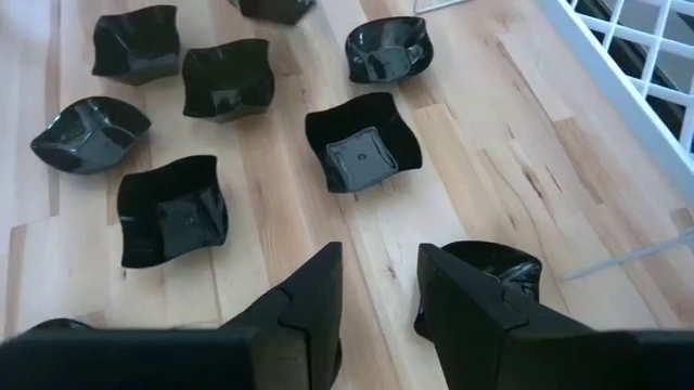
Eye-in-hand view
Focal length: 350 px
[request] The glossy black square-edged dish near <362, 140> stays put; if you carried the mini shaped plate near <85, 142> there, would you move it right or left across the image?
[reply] right
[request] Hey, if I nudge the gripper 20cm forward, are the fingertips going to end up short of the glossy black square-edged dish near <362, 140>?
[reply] yep
